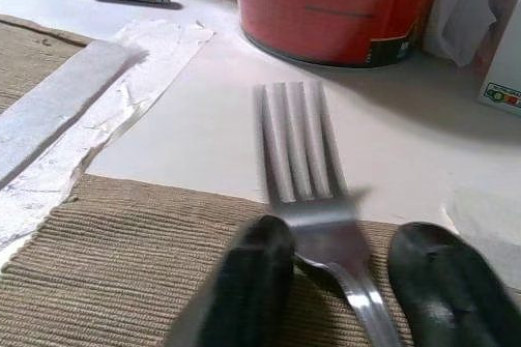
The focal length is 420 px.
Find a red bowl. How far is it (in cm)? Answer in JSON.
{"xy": [331, 11], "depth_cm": 19.3}
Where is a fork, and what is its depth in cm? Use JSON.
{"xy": [302, 178], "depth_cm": 13.8}
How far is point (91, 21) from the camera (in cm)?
22.1
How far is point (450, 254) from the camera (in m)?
0.086
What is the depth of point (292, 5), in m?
0.196
